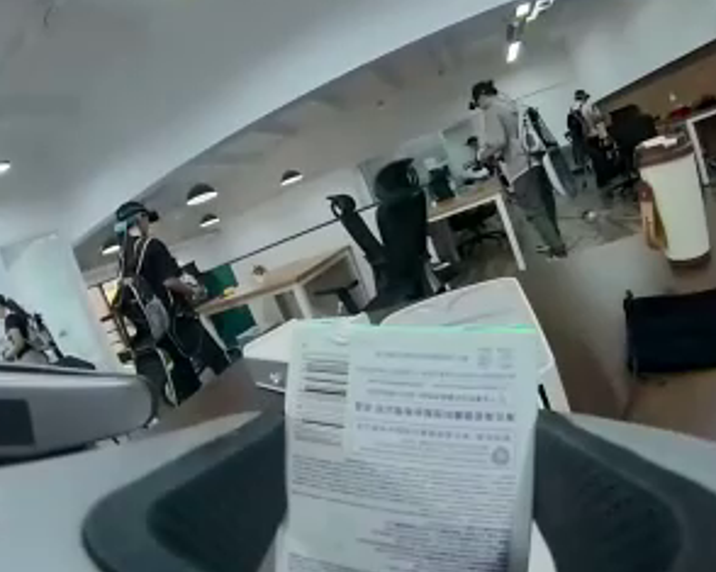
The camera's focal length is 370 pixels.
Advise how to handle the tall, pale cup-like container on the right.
Grip it gently and keep it upright
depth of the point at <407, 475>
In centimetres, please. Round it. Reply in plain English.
The camera's distance to the point at <407, 475> comes out to 9 centimeters.
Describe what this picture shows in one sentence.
A tilted wide-angle view of an office-like room shows a pale packet covered in printed text held between dark gripper jaws, with several people wearing headgear and backpacks near desks and chairs in the background.
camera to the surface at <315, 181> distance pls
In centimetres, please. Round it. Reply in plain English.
The surface at <315, 181> has a depth from the camera of 443 centimeters.
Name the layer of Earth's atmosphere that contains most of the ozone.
The stratosphere
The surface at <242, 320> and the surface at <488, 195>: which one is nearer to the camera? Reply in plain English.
Between the surface at <488, 195> and the surface at <242, 320>, the nearer to the camera turns out to be the surface at <488, 195>.
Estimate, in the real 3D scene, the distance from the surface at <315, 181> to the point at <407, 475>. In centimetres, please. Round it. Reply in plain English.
The distance separating the surface at <315, 181> and the point at <407, 475> is roughly 458 centimeters.
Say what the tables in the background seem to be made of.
Light wood tops, with white legs
